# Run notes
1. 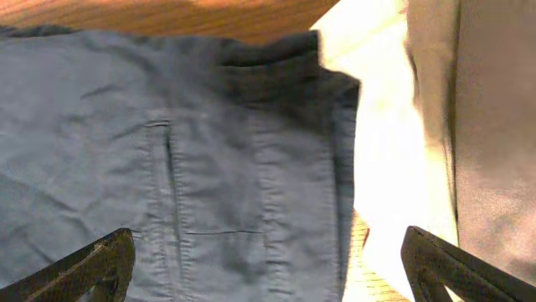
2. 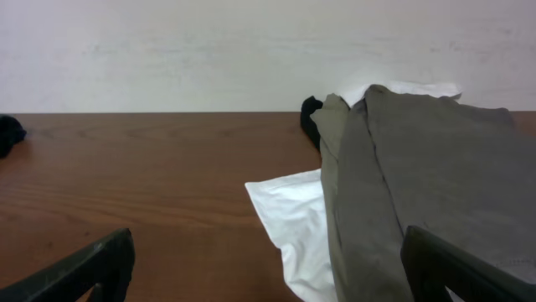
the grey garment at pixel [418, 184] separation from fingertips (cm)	29.0
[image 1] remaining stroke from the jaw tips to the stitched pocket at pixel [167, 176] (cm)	10.3
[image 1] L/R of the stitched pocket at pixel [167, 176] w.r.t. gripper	left
